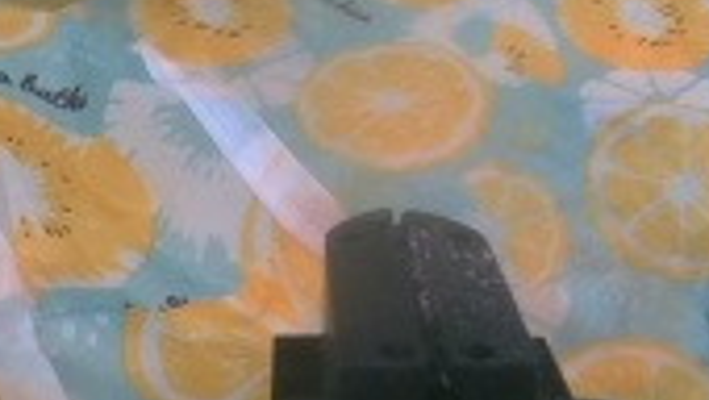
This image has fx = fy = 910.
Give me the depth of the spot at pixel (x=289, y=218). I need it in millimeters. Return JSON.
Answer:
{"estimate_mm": 218}
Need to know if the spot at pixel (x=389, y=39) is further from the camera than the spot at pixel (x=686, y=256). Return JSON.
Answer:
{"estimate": true}
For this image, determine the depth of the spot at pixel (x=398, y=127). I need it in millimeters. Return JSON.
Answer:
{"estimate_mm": 239}
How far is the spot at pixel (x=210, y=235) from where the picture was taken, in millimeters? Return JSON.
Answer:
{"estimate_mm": 213}
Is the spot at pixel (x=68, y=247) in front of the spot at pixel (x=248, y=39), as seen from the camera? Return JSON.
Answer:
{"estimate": true}
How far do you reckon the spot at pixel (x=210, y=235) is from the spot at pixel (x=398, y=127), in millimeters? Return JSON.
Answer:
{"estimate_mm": 59}
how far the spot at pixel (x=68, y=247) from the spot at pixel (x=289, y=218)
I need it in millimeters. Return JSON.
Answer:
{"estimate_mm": 52}
